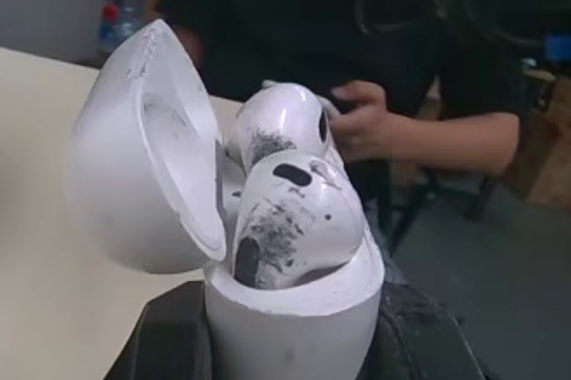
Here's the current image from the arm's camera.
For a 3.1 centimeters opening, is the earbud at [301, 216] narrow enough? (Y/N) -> Y.
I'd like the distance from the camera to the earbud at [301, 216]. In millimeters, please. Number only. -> 70
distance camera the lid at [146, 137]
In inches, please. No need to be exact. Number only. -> 3
